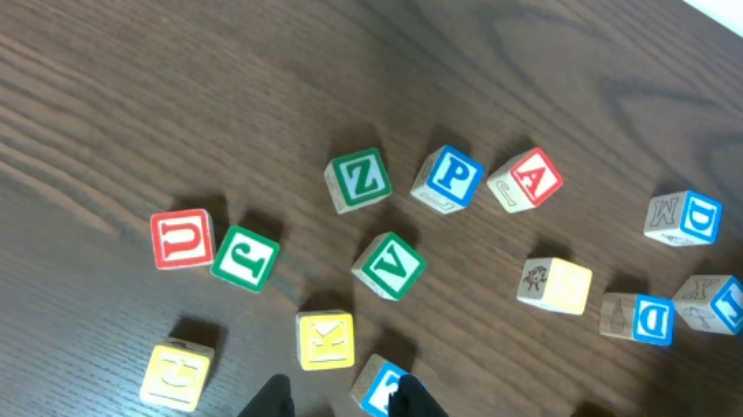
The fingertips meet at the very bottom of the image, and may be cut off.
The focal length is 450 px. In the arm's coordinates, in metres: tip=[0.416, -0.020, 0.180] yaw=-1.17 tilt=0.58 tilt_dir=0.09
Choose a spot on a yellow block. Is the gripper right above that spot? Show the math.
Yellow block: at (324, 331)
Spot straight below the gripper: (275, 325)
Offset right in the image ~ 0.025 m
Offset up in the image ~ -0.001 m
Image right, in the arm's axes = (cos(yaw), sin(yaw)) = (cos(-1.17), sin(-1.17)) = (0.390, -0.921)
Image up, in the arm's axes = (-sin(yaw), cos(yaw)) = (0.921, 0.390)
Move = offset right * image right + offset up * image up = 0.025 * (0.390, -0.921) + (-0.001) * (0.921, 0.390) = (0.009, -0.023) m
Goal = tip + move = (0.416, -0.020) + (0.009, -0.023) = (0.425, -0.043) m
Distance to move = sqrt(0.009**2 + (-0.023)**2) = 0.025 m
Lined up (within 0.02 m)? 0.025 >= 0.02, so no
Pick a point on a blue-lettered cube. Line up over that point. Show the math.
Blue-lettered cube: at (683, 218)
Spot straight below the gripper: (275, 325)
Offset right in the image ~ 0.271 m
Offset up in the image ~ 0.072 m
Image right, in the arm's axes = (cos(yaw), sin(yaw)) = (cos(-1.17), sin(-1.17)) = (0.390, -0.921)
Image up, in the arm's axes = (-sin(yaw), cos(yaw)) = (0.921, 0.390)
Move = offset right * image right + offset up * image up = 0.271 * (0.390, -0.921) + 0.072 * (0.921, 0.390) = (0.172, -0.222) m
Goal = tip + move = (0.416, -0.020) + (0.172, -0.222) = (0.588, -0.242) m
Distance to move = sqrt(0.172**2 + (-0.222)**2) = 0.281 m
Lined up before moving (within 0.02 m)? 0.281 >= 0.02, so no
